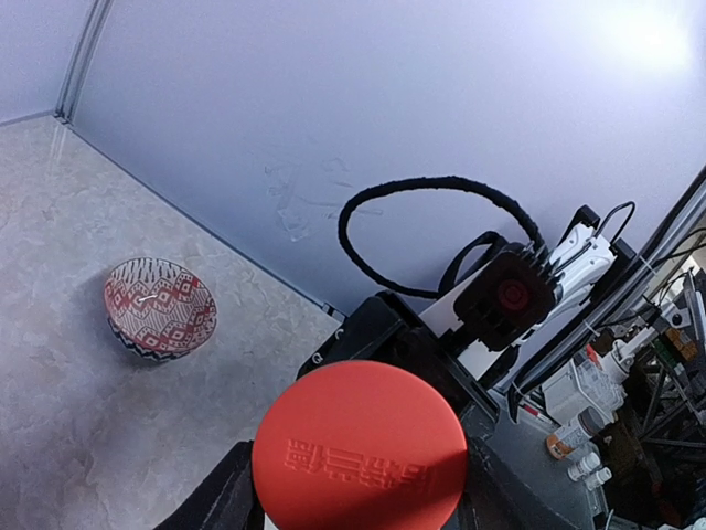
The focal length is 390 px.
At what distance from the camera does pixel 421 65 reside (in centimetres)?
48.5

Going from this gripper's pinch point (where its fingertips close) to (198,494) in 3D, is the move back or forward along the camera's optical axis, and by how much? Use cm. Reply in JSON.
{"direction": "back", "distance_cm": 2.8}

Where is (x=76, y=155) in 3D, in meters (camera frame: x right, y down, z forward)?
(-0.441, -0.175, 0.493)

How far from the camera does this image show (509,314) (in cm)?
16.8

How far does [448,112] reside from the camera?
506mm

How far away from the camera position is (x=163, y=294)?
15.27 inches

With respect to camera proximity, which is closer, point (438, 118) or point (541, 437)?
point (438, 118)

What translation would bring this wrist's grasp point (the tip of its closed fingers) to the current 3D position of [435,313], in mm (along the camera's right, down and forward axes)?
(44, -24, 123)

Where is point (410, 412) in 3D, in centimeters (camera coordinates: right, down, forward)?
(1.3, 3.3, 8.3)

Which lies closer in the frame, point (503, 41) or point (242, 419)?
point (242, 419)

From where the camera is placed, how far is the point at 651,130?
44.8 cm

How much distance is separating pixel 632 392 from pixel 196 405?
412.6 centimetres

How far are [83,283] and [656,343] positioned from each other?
14.005 feet

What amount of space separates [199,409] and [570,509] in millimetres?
609

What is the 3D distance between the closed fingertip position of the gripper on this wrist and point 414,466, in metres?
0.020

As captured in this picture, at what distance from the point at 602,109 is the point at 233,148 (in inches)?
22.38

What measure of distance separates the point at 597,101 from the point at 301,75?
433mm

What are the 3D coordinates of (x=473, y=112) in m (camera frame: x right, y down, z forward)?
(0.167, -0.214, 0.499)

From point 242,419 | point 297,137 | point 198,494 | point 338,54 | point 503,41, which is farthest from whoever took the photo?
point 297,137

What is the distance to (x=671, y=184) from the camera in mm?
472

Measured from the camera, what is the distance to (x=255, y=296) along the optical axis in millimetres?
514

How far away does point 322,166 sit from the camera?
0.571 meters

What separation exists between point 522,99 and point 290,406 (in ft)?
1.758

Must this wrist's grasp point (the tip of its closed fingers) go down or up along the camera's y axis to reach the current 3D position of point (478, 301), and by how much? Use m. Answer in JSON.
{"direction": "up", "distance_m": 0.034}

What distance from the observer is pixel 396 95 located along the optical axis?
0.509 meters

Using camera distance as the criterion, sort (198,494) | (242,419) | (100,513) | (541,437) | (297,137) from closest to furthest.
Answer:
1. (198,494)
2. (100,513)
3. (242,419)
4. (297,137)
5. (541,437)
